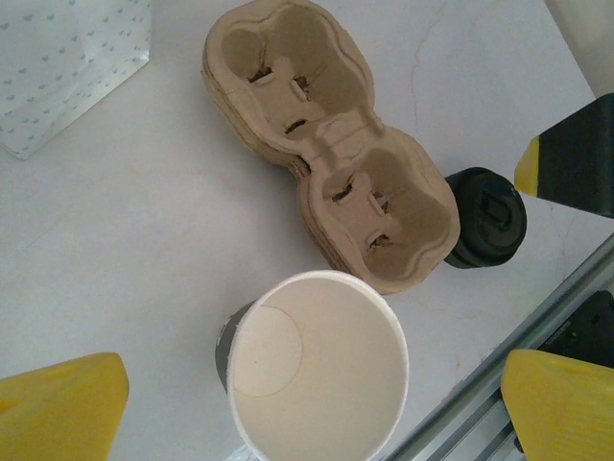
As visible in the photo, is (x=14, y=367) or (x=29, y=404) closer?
(x=29, y=404)

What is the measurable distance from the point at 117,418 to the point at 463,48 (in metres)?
0.467

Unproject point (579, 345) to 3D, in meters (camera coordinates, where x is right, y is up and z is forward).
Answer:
(0.263, -0.111, 0.360)

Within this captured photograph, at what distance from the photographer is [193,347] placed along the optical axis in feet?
0.810

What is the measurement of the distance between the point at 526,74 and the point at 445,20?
12.6 cm

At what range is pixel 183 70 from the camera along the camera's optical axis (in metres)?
0.284

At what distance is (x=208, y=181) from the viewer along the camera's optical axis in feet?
0.899

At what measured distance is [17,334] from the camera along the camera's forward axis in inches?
8.36

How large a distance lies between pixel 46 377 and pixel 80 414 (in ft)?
0.034

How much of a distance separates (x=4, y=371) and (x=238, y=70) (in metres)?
0.229

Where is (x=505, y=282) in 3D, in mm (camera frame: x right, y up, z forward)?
(194, -52, 368)

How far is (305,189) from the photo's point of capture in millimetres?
241

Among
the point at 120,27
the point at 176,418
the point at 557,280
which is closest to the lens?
the point at 120,27

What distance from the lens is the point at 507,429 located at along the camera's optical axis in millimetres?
333

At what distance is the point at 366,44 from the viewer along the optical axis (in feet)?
1.189

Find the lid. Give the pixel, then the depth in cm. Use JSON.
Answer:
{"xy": [487, 218], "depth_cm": 31.6}

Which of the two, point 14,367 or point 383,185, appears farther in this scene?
point 383,185

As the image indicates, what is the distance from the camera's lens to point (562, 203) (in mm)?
196
